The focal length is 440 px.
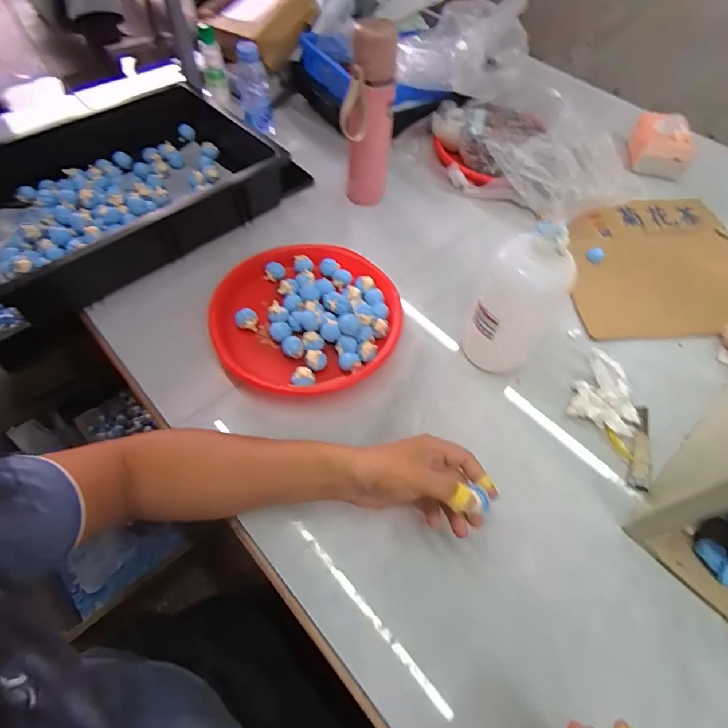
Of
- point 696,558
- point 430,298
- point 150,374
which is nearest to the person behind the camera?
point 696,558

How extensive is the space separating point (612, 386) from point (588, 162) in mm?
441

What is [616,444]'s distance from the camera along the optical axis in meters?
0.532

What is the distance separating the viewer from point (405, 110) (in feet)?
2.744

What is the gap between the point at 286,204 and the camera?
754 millimetres

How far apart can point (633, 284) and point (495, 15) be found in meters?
0.499

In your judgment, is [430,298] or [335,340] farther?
[430,298]

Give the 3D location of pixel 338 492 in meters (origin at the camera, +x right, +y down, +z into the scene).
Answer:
(-0.025, 0.127, 0.437)

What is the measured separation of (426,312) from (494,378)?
14.5 cm

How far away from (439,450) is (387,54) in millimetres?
517

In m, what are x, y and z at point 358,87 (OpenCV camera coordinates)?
(-0.008, -0.381, 0.610)

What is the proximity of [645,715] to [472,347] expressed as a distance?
41.2cm

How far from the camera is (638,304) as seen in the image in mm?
750

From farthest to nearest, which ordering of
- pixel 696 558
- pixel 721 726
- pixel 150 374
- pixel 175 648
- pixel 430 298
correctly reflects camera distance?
pixel 150 374, pixel 430 298, pixel 175 648, pixel 696 558, pixel 721 726

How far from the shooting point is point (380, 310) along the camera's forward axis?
1.968 ft

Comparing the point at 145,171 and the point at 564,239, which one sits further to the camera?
the point at 145,171

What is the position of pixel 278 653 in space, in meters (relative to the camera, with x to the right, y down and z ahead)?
(-0.101, 0.343, 0.525)

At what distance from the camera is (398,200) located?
0.797m

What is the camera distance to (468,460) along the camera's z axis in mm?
444

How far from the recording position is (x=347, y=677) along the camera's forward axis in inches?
16.33

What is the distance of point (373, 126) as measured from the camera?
0.647 metres

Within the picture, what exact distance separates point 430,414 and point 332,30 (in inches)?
31.39

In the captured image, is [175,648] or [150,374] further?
[150,374]
